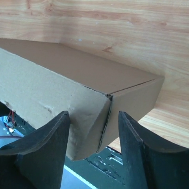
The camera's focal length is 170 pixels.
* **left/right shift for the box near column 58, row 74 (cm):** left by 3
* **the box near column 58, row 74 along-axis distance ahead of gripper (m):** 0.04
